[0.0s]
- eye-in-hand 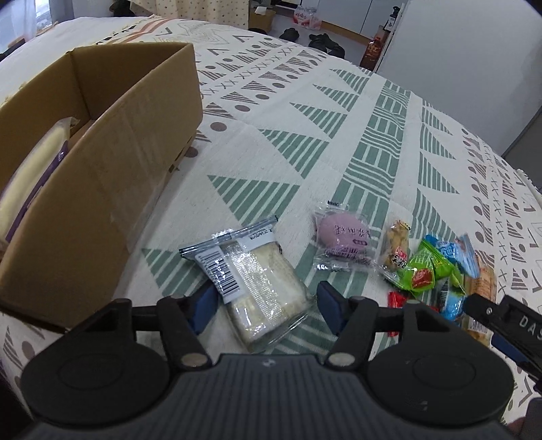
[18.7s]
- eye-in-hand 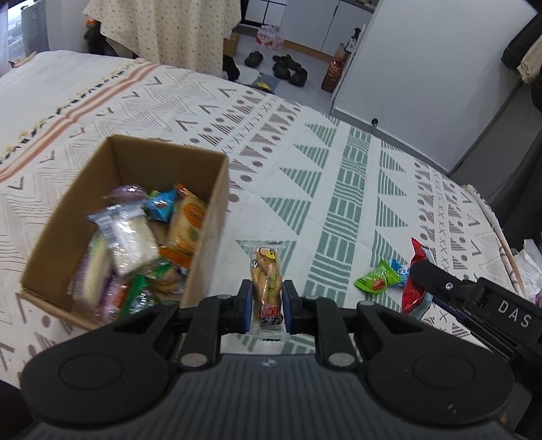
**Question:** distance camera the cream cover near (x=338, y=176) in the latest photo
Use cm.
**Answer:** 43.7 cm or so.

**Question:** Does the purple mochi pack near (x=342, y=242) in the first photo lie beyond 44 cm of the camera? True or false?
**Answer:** False

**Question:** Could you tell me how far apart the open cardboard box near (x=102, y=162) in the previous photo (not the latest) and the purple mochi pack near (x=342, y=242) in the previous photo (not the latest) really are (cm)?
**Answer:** Roughly 15.9 cm in a straight line.

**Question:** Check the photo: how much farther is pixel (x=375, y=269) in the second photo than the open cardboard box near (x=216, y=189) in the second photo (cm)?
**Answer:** Looks like 9.6 cm.

